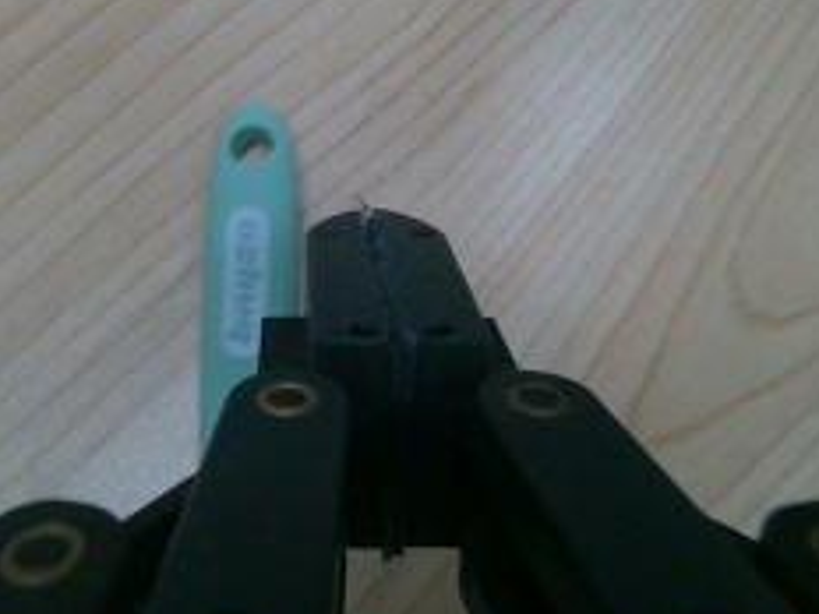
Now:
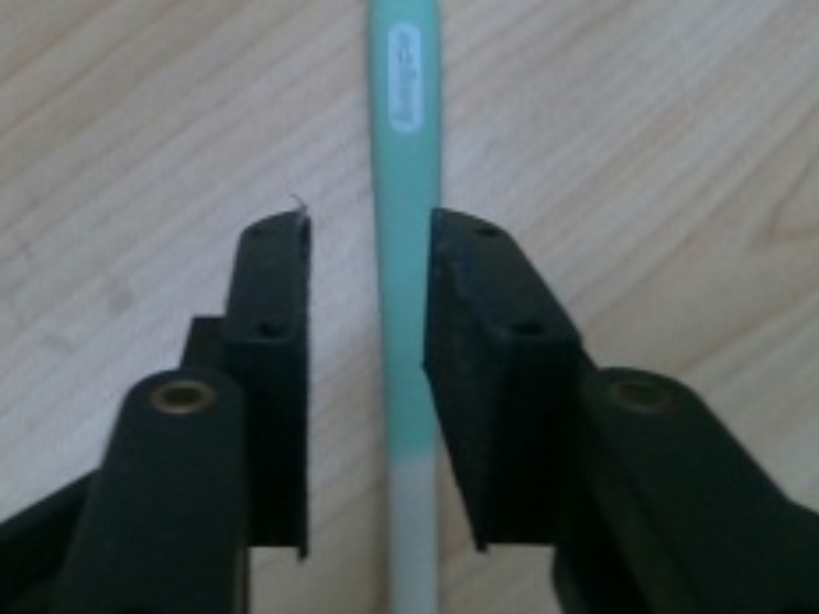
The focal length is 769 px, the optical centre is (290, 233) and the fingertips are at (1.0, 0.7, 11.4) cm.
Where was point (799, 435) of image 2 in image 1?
out of view
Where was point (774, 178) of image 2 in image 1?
[622, 368]
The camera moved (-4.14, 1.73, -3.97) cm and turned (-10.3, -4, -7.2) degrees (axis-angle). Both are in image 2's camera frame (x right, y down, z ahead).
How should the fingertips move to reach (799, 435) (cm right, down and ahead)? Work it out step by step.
In image 1: out of view, so can't triangulate
Depth ≈ 14.5 cm
Right of the camera = (x − centre x) × depth ÷ focal length = (799 − 290) × 14.5 ÷ 769 = 9.6 cm
Down from the camera = (y − centre y) × depth ÷ focal length = (435 − 233) × 14.5 ÷ 769 = 3.8 cm
Offset = (right, down, depth) − fingertips = (9.6, 3.8, 14.5) − (1.0, 0.7, 11.4) = (8.6, 3.1, 3.1) cm
If I closed now, would that point be between the fingertips? no
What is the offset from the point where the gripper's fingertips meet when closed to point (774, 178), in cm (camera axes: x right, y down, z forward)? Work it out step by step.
In image 1: (622, 368)
Lens distortion: small
With the camera's turn undone = (622, 368) rotated by (10.3, 4, 7.2) degrees = (669, 275)
Shift in x = 669 − 774 = -105 px
Pixels from centre = 669 − 290 = 379 px
Depth = (focal length × move right − pixels from centre × move ahead) ÷ shift = (769 × (-4.14) − 379 × (-3.97)) ÷ (-105) = (-3183.66 − (-1504.63)) ÷ (-105) = -1679.03 ÷ (-105) = 16.0 cm
Right of the camera = (x − centre x) × depth ÷ focal length = (774 − 290) × 16.0 ÷ 769 = 10.1 cm
Down from the camera = (y − centre y) × depth ÷ focal length = (178 − 233) × 16.0 ÷ 769 = -1.1 cm
Offset = (right, down, depth) − fingertips = (10.1, -1.1, 16.0) − (1.0, 0.7, 11.4) = (9.1, -1.8, 4.6) cm
If I closed now, would that point be between the fingertips? no
